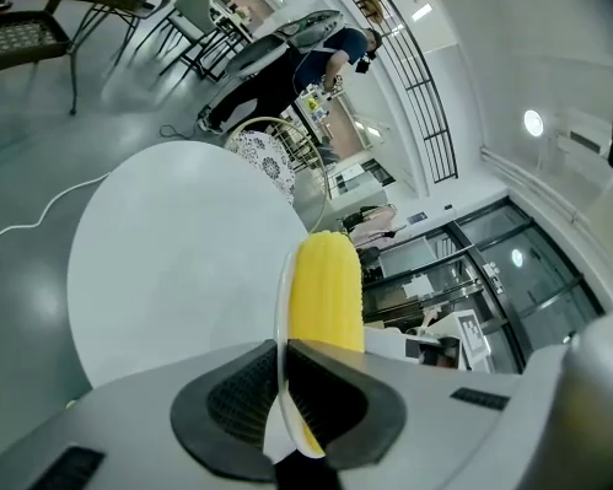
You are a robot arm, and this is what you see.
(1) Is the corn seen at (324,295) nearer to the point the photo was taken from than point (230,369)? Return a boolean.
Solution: false
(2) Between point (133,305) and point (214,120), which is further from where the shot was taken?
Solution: Point (214,120) is farther.
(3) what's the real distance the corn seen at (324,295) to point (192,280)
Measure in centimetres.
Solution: My estimate is 14 cm.
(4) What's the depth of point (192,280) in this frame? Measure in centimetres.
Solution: The depth is 17 cm.
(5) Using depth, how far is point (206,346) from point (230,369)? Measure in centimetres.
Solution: About 12 cm, straight-line.
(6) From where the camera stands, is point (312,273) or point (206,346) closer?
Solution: Point (312,273) is nearer the lens.
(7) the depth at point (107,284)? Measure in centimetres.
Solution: Its depth is about 9 cm.
